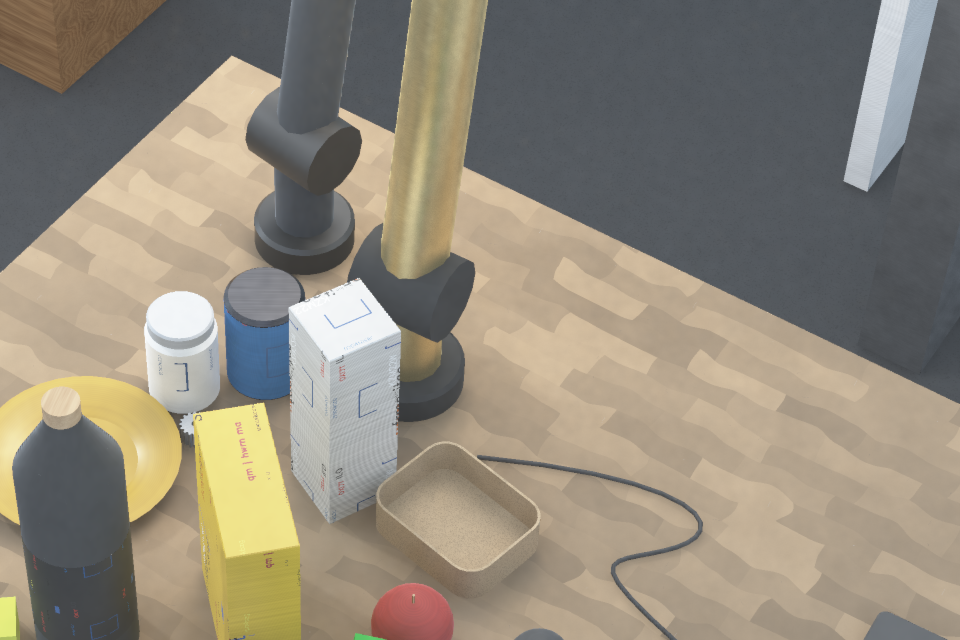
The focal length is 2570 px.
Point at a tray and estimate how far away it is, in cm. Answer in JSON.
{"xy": [457, 519], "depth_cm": 231.0}
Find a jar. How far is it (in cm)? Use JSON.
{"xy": [182, 352], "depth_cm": 231.5}
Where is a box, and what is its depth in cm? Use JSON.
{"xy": [246, 527], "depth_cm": 203.0}
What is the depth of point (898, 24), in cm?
338.8
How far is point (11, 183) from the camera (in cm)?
355.6
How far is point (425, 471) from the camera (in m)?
2.336
